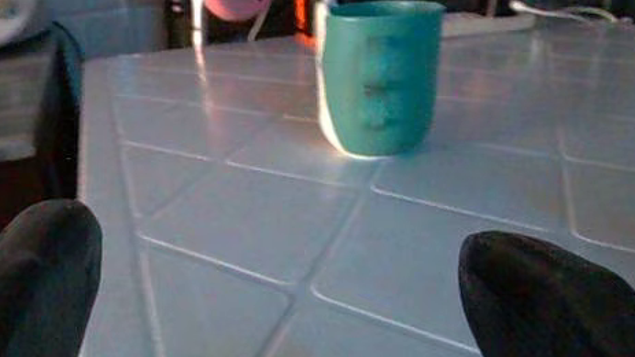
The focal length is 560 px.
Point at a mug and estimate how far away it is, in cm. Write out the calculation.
Pixel: (377, 55)
Edges: (319, 76), (435, 80)
Apparent size = sqrt((435 - 319)**2 + (80 - 76)**2) = 116 px
Real size ~ 7.4 cm
Depth = focal length * real size / apparent size = 560 * 7.4 / 116 = 35.7 cm
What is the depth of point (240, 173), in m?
0.374
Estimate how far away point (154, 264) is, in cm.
27.9
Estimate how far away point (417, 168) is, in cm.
36.2
